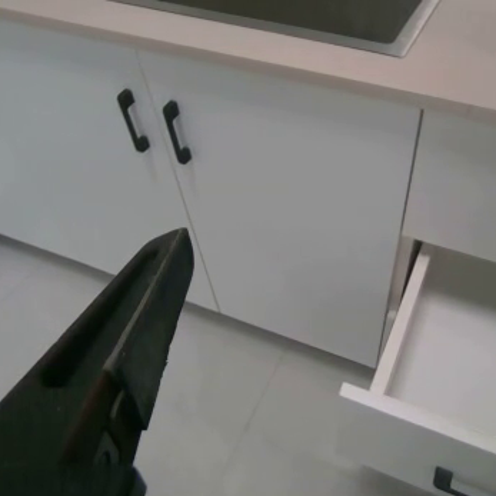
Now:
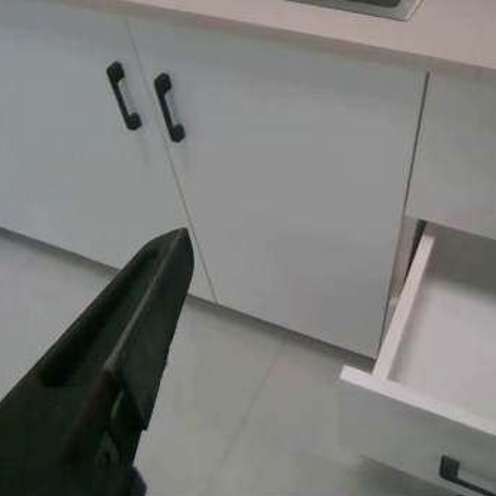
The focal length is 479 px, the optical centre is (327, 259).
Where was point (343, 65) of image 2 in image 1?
[343, 99]
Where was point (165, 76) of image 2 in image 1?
[173, 103]
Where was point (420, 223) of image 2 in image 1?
[416, 243]
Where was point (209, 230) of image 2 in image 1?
[213, 244]
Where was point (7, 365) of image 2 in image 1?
[16, 372]
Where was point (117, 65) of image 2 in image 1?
[128, 92]
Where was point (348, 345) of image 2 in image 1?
[347, 354]
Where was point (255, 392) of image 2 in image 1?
[257, 399]
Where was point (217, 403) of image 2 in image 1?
[221, 410]
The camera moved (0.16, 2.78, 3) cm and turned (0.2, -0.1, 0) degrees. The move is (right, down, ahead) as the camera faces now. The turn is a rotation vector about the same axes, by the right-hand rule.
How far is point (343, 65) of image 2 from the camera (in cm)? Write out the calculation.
Same point in image 1: (343, 99)
Lens distortion: small
With the camera's turn undone = (343, 99) rotated by (-0.2, 0.1, 0) degrees = (344, 101)
Parallax in y = 101 - 65 = 36 px
Pixels from centre = 101 - 259 = -158 px
Depth = (focal length × move down - pixels from centre × move ahead) / parallax = (479 × 2.78 - (-158) × 3) / 36 = (1331.62 - (-474)) / 36 = 1805.62 / 36 = 50.2 cm
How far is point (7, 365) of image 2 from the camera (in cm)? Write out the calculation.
Same point in image 1: (16, 372)
Lens distortion: small
With the camera's turn undone = (16, 372) rotated by (-0.2, 0.1, 0) degrees = (17, 374)
Parallax in x = 17 - 7 = 10 px
Pixels from centre = 17 - 327 = -310 px
Depth = (focal length × move right - pixels from centre × move ahead) / parallax = (479 × 0.16 - (-310) × 3) / 10 = (76.64 - (-930)) / 10 = 1006.64 / 10 = 100.7 cm
